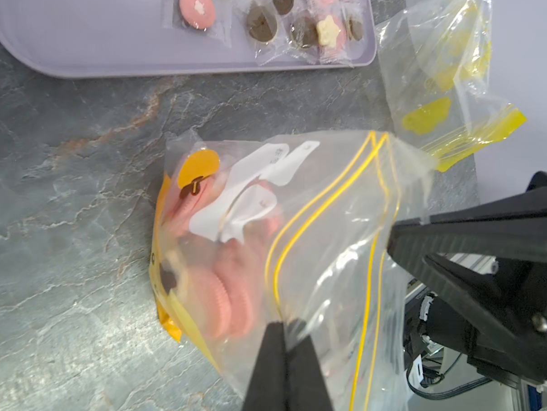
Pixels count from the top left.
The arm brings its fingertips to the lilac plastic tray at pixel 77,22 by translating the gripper fourteen centimetres to the left, eight centimetres up and seventeen centimetres forward.
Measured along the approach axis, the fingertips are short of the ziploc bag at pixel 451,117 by thirty-one centimetres.
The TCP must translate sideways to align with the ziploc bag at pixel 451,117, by twenty-two centimetres to the right.
